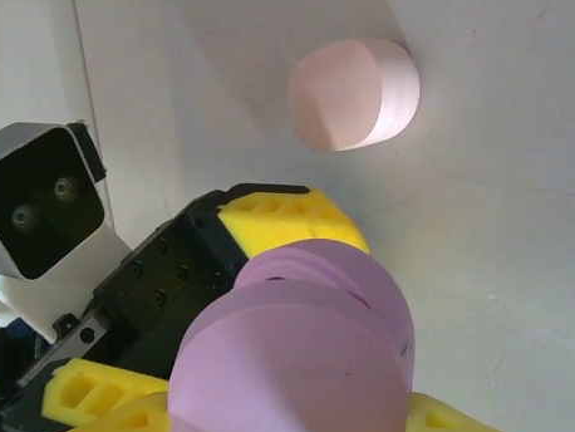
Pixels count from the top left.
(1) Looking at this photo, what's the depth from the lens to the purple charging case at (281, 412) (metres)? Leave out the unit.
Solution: 0.073
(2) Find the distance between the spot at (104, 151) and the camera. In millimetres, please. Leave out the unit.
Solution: 591
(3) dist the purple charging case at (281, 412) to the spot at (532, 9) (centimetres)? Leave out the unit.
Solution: 14.1
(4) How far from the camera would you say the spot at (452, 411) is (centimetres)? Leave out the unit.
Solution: 8.0
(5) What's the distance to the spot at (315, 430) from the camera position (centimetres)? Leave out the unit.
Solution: 7.2
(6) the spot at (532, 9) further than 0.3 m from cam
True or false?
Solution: false
